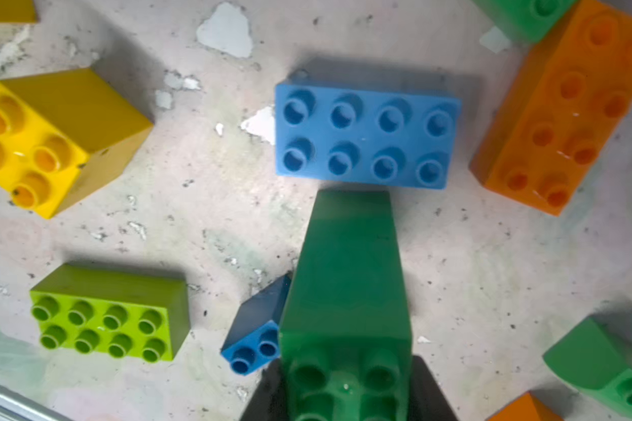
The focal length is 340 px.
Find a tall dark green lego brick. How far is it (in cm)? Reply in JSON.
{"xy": [345, 283], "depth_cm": 9.5}
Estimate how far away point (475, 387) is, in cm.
18.7
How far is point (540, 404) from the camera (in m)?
0.18
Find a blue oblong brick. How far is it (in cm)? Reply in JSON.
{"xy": [366, 140], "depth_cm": 12.2}
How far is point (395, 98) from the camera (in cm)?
11.7
